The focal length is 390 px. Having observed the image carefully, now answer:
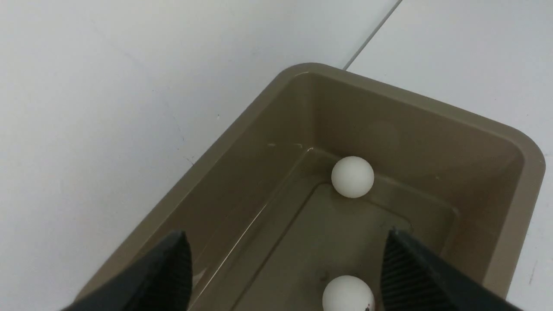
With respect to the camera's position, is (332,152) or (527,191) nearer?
(527,191)

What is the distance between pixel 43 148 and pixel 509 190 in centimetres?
31.0

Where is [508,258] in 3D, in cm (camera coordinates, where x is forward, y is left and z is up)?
(25.6, -15.1, -6.4)

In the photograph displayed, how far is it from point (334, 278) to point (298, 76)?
181mm

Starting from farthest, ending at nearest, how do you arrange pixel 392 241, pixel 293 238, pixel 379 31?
1. pixel 379 31
2. pixel 293 238
3. pixel 392 241

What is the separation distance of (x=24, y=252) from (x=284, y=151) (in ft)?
0.803

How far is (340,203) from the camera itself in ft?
1.280

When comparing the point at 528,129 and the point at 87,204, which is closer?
the point at 87,204

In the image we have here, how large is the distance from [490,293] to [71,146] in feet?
0.588

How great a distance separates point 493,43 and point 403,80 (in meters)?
0.143

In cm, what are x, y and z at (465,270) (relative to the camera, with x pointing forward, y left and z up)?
(29.4, -14.1, -8.3)

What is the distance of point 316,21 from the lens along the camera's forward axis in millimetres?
358

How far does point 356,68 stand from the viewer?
0.512 metres

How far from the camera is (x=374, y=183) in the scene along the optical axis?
402 mm

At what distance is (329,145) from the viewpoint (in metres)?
0.426

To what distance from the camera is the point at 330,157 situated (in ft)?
1.402

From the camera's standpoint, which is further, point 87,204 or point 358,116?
point 358,116

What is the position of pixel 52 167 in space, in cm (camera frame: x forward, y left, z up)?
(18.1, 10.4, -0.3)

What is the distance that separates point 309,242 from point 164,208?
5.84 inches

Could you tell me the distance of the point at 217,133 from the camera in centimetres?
29.5

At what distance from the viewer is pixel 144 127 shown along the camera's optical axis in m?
0.222

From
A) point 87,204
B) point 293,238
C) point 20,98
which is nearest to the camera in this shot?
point 20,98

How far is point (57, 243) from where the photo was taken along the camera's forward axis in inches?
7.98
